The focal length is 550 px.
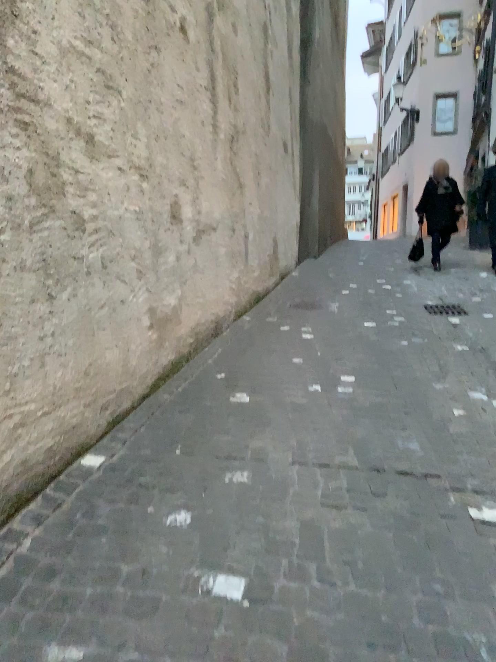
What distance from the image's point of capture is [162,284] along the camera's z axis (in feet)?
10.7

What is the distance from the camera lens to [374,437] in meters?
2.60

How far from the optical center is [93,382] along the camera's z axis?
248cm

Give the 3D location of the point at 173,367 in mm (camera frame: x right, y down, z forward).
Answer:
(-464, 273, 3455)

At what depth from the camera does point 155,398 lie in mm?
3020

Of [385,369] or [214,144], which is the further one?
[214,144]

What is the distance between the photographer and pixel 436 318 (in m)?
4.89

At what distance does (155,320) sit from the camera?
3.15 meters

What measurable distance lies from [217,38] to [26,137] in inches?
112

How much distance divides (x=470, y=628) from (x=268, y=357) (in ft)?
7.70

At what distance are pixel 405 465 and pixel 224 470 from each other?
0.77m

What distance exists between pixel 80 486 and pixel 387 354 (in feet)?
7.80

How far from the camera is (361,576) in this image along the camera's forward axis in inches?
65.9

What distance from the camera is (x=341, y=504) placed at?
2.06 metres

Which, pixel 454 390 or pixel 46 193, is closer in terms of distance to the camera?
pixel 46 193

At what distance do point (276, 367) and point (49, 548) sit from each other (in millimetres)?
1978

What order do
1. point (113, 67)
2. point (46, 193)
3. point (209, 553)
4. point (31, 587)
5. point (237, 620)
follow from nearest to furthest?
1. point (237, 620)
2. point (31, 587)
3. point (209, 553)
4. point (46, 193)
5. point (113, 67)

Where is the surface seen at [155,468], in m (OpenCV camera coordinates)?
(-0.38, 0.60, 2.30)

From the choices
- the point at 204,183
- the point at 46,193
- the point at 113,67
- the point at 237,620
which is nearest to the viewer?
the point at 237,620

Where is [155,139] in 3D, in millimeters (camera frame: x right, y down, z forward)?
(-516, -1033, 3090)

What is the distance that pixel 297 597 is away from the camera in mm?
1589

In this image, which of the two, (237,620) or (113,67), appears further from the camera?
(113,67)

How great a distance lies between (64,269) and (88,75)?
2.86ft
